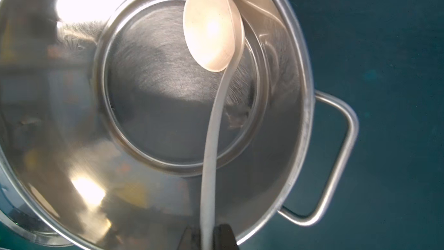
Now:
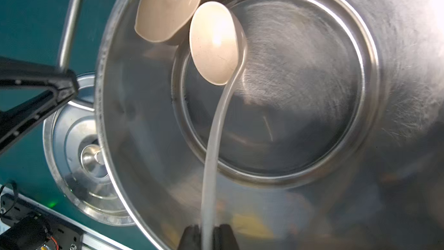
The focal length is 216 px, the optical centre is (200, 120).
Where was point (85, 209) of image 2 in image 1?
[31, 236]
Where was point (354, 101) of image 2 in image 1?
[254, 82]
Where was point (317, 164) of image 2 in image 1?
[235, 143]
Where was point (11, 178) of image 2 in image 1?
out of view
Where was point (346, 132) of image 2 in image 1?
[253, 110]
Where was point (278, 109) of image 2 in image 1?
[195, 100]
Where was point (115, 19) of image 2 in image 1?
out of view
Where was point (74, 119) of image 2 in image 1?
hidden
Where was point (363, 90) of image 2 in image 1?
[258, 72]
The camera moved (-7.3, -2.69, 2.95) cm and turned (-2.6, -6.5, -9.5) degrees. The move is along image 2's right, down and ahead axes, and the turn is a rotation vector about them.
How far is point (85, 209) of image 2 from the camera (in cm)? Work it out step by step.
Match in image 1: (31, 236)
Lens distortion: small, but non-square pixels can throw off triangulation
Depth ≈ 41.6 cm
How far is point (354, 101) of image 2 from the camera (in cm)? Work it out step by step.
Match in image 1: (254, 82)
Lens distortion: small
Without the rotation = (254, 82) rotated by (2.6, 6.5, 9.5) degrees = (288, 82)
Disparity in x = 288 - 354 = -66 px
Pixels from centre = 288 - 200 = 88 px
Depth = (focal length * move right - pixels from centre * move ahead) / disparity = (216 * (-7.3) - 88 * 2.95) / (-66) = (-1576.8 - 259.6) / (-66) = -1836.4 / (-66) = 27.8 cm
